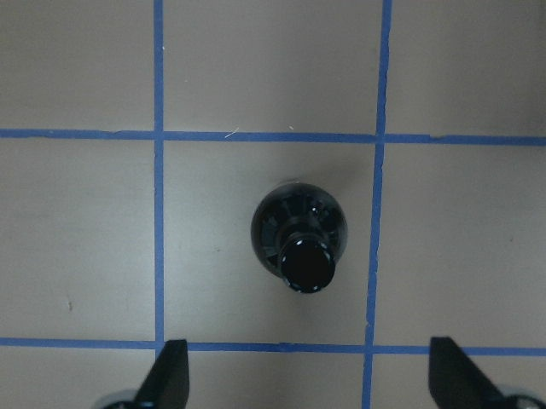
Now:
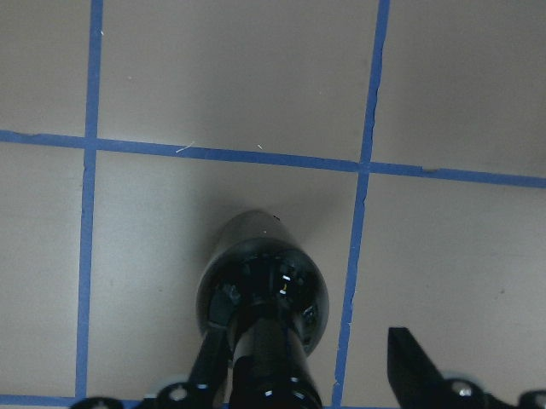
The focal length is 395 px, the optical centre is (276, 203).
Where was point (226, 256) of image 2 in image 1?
[271, 197]
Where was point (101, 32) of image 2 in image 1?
[163, 48]
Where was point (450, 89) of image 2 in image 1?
[449, 67]
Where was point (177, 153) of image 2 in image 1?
[225, 138]
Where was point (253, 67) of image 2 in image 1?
[282, 64]
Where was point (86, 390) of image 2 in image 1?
[164, 335]
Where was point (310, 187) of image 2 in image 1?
[335, 158]
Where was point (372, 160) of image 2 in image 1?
[386, 132]
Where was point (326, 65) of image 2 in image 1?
[341, 56]
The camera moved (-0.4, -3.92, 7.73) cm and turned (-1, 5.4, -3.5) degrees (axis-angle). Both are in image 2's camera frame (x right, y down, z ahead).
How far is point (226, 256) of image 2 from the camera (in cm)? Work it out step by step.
Match in image 1: (271, 197)
Lens distortion: small
Without the rotation = (271, 197) rotated by (1, -5.4, 3.5) degrees = (234, 189)
Shift in y = 189 - 256 = -67 px
Pixels from centre = 189 - 203 = -14 px
Depth = (focal length · move down - pixels from centre · move ahead) / shift = (395 · (-3.92) - (-14) · 7.73) / (-67) = (-1548.4 - (-108.22)) / (-67) = -1440.18 / (-67) = 21.5 cm
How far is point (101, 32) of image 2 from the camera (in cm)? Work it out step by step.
Match in image 1: (163, 48)
Lens distortion: small
Without the rotation = (163, 48) rotated by (1, -5.4, 3.5) degrees = (131, 27)
Shift in x = 131 - 101 = 30 px
Pixels from centre = 131 - 276 = -145 px
Depth = (focal length · move right - pixels from centre · move ahead) / shift = (395 · (-0.4) - (-145) · 7.73) / 30 = (-158 - (-1120.85)) / 30 = 962.85 / 30 = 32.1 cm
